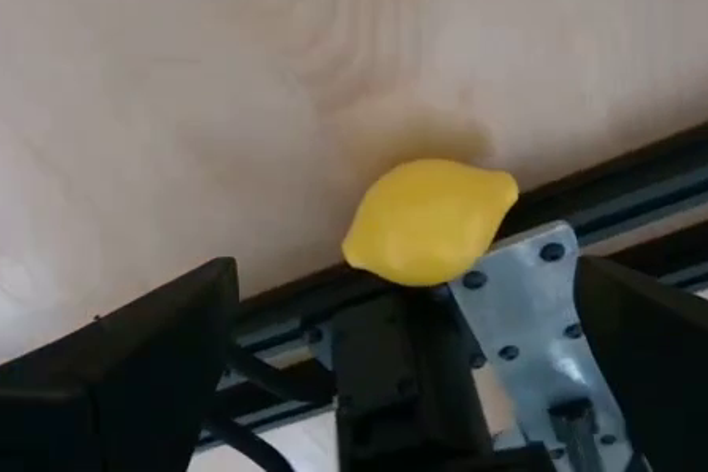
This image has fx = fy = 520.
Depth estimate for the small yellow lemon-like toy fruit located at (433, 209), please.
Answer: 0.183 meters
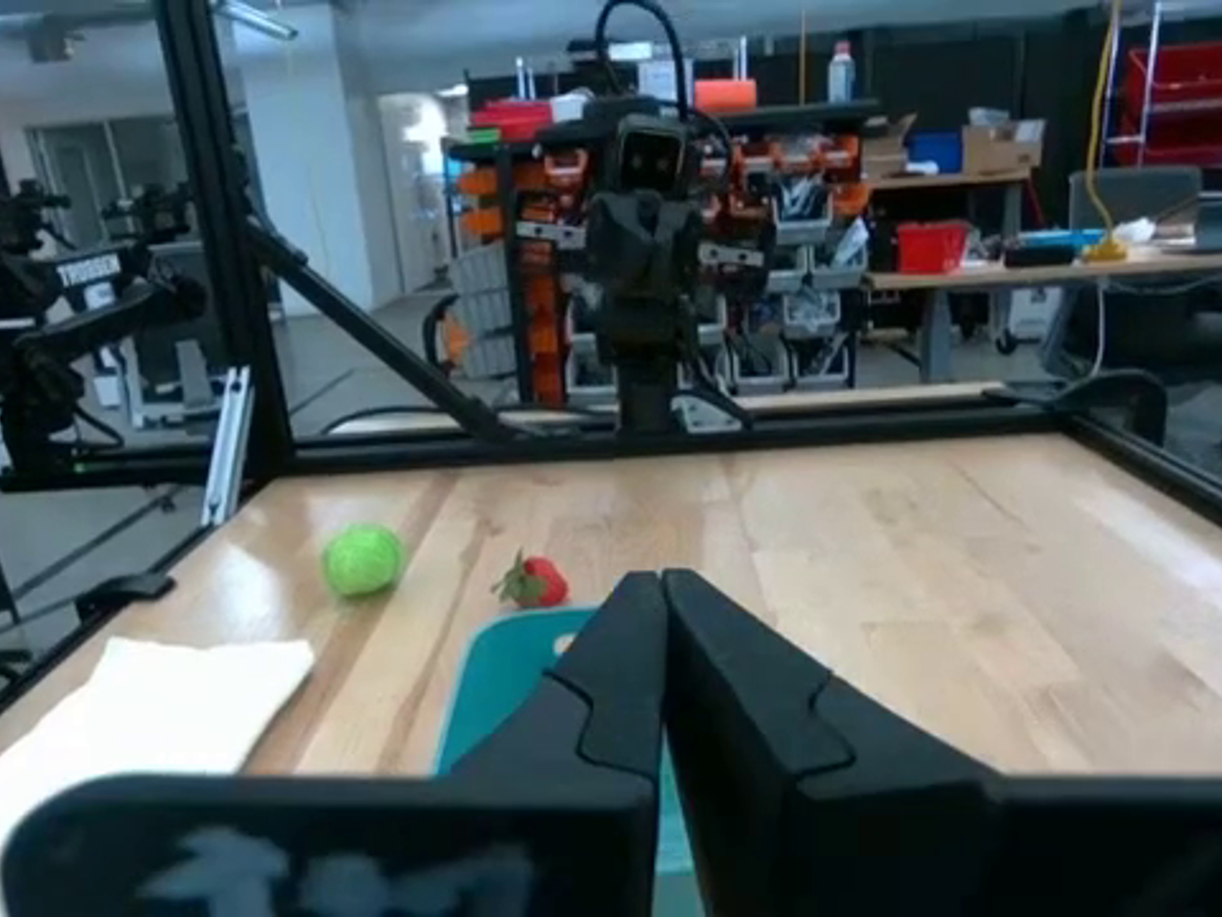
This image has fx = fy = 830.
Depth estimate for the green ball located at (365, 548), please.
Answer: 0.533 meters
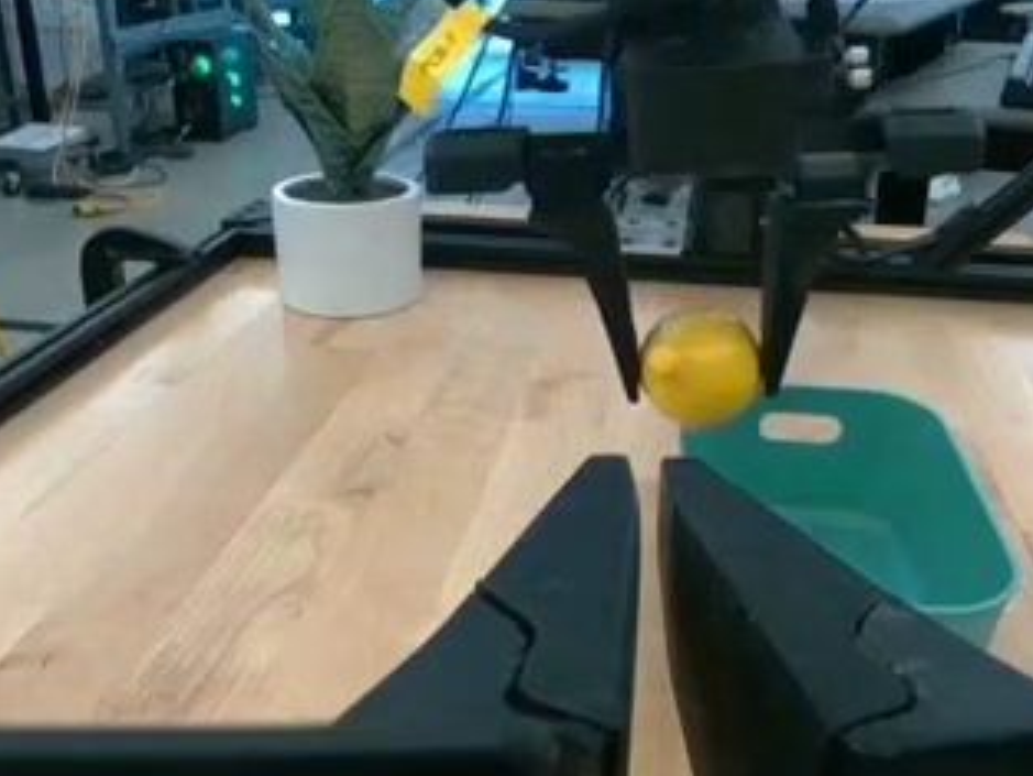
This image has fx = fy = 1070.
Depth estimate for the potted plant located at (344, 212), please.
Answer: 0.656 meters
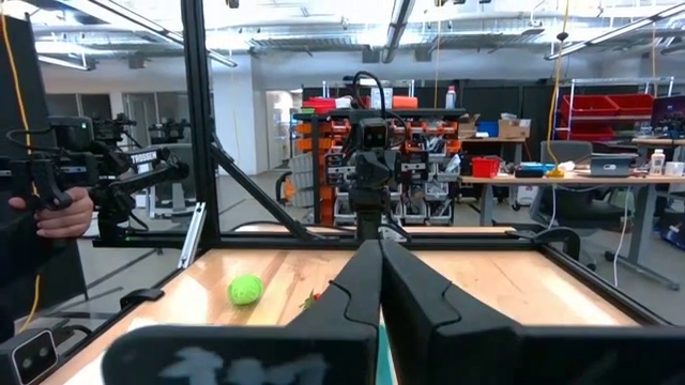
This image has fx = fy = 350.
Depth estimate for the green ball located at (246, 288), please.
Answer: 0.528 meters
